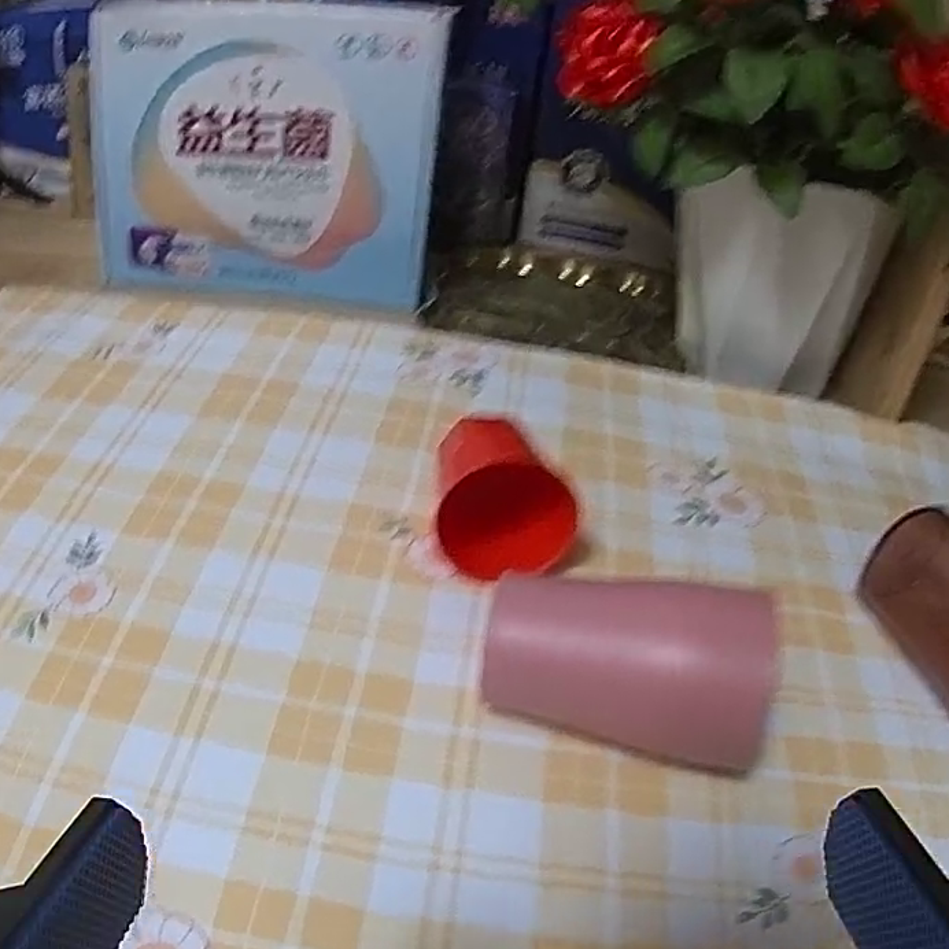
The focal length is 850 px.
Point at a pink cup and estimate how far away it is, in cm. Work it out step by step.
Pixel: (664, 671)
Opposite edges: (484, 649), (775, 685)
Span in pixels = √((775 − 484)² + (685 − 649)²) = 293 px
Real span ≈ 10.6 cm
Distance from the camera = focal length × real span / span in pixels = 850 × 10.6 / 293 = 30.8 cm
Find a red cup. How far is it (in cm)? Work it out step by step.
Pixel: (503, 516)
Opposite edges: (439, 499), (576, 499)
Span in pixels = 576 − 439 = 137 px
Real span ≈ 6.2 cm
Distance from the camera = focal length × real span / span in pixels = 850 × 6.2 / 137 = 38.5 cm
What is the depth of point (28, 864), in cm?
25.3
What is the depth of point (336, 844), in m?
0.283
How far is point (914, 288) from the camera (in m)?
0.509
